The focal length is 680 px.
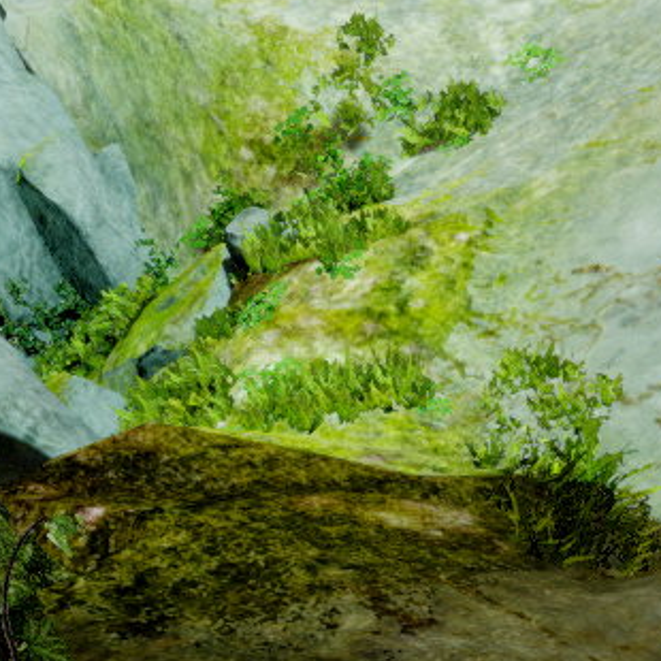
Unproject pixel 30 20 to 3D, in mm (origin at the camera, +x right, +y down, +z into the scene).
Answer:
(-5256, -5294, 12151)

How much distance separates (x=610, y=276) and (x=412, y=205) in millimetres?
3054

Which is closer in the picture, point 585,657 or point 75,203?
point 585,657

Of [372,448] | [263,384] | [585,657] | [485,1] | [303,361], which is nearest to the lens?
[585,657]

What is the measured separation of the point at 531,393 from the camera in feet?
18.1

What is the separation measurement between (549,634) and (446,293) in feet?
14.8

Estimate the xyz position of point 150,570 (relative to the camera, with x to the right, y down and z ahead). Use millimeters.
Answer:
(-631, 841, 2234)

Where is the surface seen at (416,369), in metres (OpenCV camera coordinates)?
(0.66, 0.35, 5.56)

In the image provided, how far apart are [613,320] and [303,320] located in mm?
2693

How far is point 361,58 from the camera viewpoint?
11.5 m

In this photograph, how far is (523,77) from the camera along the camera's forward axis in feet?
33.9

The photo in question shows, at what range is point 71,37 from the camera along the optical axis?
11962 mm

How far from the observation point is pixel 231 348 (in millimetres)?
7001

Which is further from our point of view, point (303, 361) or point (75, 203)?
point (75, 203)

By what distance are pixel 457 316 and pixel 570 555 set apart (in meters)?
3.23

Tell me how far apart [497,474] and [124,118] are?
10.1 meters

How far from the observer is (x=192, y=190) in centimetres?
1156

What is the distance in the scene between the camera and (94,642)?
6.06 ft

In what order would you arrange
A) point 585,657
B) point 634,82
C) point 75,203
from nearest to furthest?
point 585,657 → point 634,82 → point 75,203

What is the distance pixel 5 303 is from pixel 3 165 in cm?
231

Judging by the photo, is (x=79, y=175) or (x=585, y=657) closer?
(x=585, y=657)

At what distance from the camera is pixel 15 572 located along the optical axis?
178 cm

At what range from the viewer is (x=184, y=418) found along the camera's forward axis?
6188 millimetres
